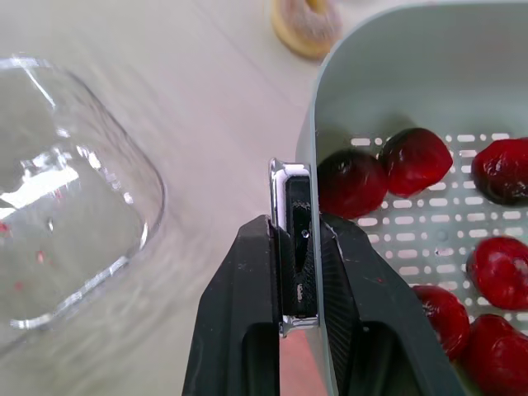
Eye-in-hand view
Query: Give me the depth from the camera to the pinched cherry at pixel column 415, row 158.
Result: 12 cm.
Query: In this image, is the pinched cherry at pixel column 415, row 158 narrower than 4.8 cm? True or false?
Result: True.
